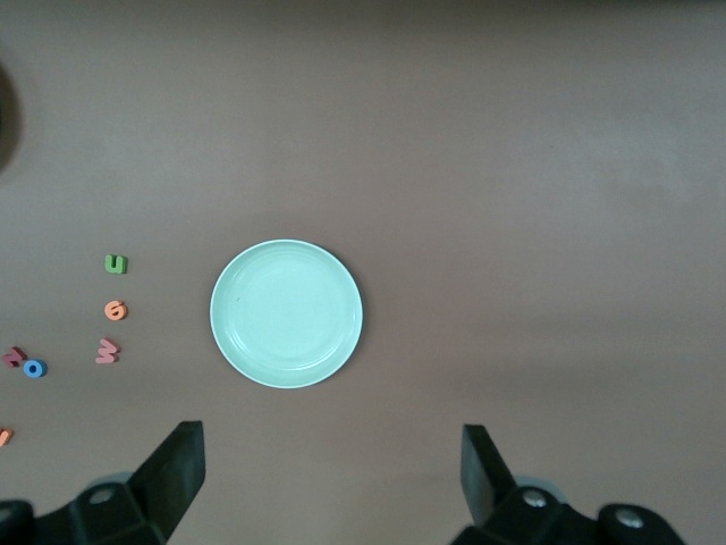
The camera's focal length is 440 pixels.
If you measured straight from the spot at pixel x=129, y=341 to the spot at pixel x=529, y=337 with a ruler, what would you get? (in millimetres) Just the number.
552
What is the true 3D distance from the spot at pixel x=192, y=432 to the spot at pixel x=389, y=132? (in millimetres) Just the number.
497
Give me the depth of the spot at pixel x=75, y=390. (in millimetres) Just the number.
613
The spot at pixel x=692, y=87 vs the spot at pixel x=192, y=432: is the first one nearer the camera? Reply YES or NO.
NO
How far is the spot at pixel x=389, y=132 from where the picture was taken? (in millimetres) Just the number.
569
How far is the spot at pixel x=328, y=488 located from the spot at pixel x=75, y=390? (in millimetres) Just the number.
385
